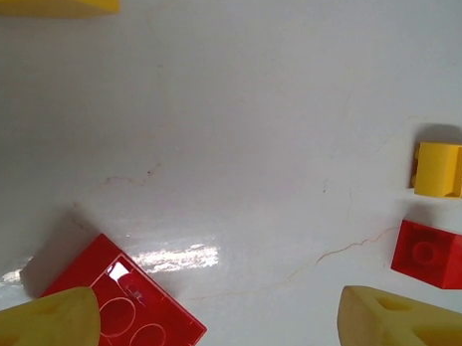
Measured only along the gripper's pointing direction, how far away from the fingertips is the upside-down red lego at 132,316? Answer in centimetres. 1.9 cm
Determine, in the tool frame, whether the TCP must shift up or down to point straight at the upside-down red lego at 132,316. down
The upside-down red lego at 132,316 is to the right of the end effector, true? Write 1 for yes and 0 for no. 0
